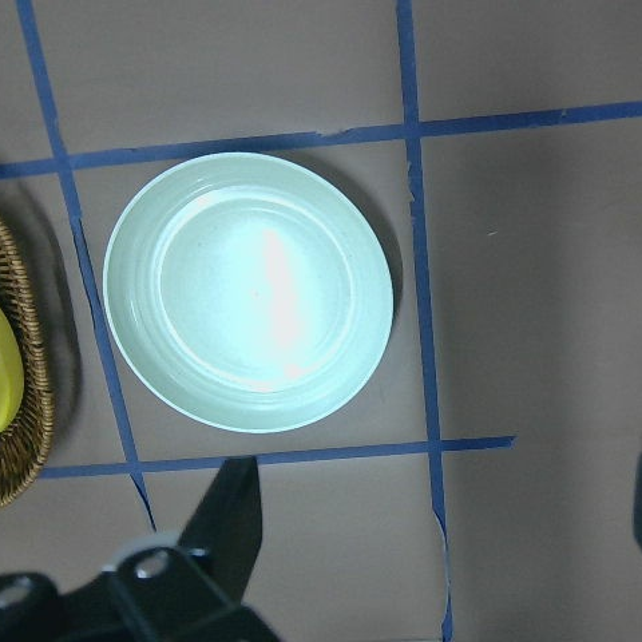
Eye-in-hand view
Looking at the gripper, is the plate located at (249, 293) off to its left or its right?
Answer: left
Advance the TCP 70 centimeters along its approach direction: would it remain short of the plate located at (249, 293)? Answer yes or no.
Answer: No.
